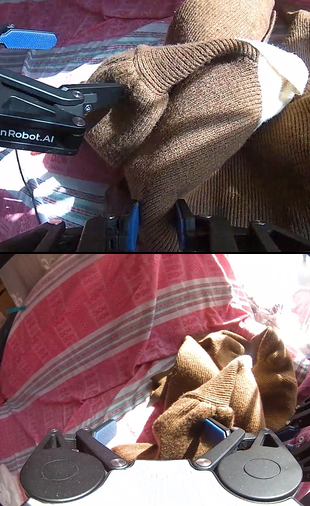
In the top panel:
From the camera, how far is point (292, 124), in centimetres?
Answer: 13.8 centimetres
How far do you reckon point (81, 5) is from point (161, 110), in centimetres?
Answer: 46.9 centimetres
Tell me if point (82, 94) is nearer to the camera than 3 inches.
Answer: Nope
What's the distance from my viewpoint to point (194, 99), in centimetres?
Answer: 13.2 centimetres
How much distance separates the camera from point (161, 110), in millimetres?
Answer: 139 millimetres
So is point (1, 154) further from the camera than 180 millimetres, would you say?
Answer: Yep
